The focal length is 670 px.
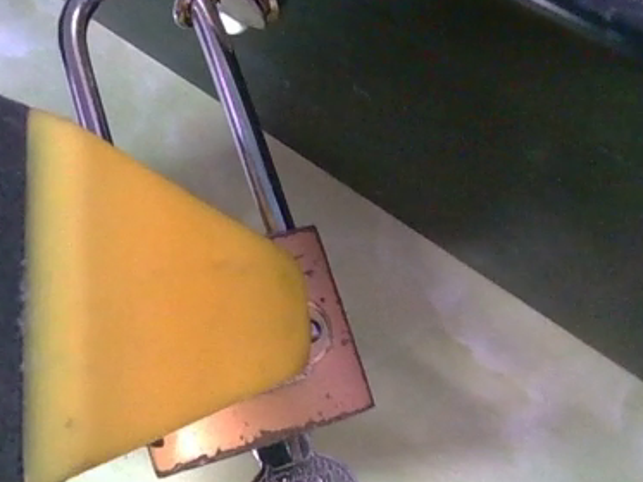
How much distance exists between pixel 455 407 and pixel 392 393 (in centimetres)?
1.3

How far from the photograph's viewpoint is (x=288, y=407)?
83 millimetres

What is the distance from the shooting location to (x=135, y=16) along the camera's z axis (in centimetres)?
14.9

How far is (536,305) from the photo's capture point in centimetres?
13.7

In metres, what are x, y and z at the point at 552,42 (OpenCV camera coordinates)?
(0.023, -0.020, 0.070)

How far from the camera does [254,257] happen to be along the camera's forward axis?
7.9 centimetres

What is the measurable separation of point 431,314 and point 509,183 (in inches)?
1.86

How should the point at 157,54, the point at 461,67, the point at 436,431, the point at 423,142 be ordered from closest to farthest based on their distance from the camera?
1. the point at 461,67
2. the point at 423,142
3. the point at 436,431
4. the point at 157,54

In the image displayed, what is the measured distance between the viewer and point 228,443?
0.08 metres

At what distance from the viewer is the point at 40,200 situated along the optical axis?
2.34 inches

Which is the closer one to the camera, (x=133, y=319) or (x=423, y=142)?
(x=133, y=319)

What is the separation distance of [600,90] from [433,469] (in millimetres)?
86

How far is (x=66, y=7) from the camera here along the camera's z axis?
0.338ft

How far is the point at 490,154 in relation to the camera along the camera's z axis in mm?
97

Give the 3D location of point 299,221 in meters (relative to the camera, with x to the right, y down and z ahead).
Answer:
(-0.005, -0.004, 0.149)

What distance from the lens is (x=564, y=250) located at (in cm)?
10.7

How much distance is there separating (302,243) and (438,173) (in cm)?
3.5

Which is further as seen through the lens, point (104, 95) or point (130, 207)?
point (104, 95)

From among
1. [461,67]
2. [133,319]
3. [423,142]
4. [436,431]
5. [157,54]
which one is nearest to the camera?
[133,319]

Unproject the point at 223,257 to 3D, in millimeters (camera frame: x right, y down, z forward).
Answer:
(-11, 2, 75)

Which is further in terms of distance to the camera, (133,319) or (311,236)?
(311,236)

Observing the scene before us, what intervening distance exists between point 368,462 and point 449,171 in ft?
0.20

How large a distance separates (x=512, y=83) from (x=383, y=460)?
8.2 centimetres
